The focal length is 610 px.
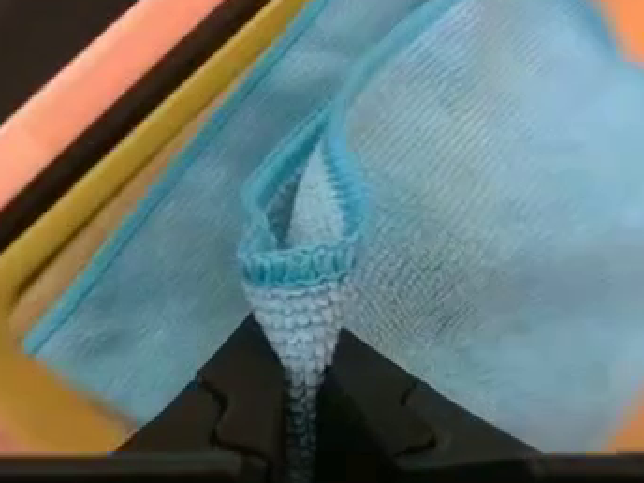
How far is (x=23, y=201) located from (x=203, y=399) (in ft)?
0.500

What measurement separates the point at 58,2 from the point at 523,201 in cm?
47.3

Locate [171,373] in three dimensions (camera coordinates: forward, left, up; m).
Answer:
(0.161, 0.041, -0.036)

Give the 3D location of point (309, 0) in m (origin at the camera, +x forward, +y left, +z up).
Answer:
(0.169, 0.004, 0.067)

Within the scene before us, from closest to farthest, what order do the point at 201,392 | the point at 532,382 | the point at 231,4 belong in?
the point at 201,392 < the point at 532,382 < the point at 231,4

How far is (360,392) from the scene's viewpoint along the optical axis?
7.4 cm

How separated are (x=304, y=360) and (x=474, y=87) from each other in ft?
0.393

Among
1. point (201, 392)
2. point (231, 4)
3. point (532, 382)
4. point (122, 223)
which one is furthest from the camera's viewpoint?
point (231, 4)

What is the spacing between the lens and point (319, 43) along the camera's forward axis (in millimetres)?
174

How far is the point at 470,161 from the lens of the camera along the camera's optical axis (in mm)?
178

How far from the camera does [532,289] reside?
7.31 inches

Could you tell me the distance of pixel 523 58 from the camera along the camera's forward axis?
0.619 ft

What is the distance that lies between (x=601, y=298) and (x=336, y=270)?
13.8cm

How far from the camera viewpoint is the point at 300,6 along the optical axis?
183 millimetres

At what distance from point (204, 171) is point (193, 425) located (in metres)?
0.112

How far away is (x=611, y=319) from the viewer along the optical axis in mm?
197

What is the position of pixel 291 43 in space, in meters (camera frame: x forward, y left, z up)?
(0.170, 0.009, 0.056)

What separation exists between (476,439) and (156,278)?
11.4cm

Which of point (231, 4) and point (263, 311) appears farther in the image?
point (231, 4)

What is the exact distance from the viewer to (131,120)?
0.204m

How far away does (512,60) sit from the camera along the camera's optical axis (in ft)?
0.612

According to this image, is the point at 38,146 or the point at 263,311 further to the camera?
the point at 38,146

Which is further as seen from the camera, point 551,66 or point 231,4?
point 231,4
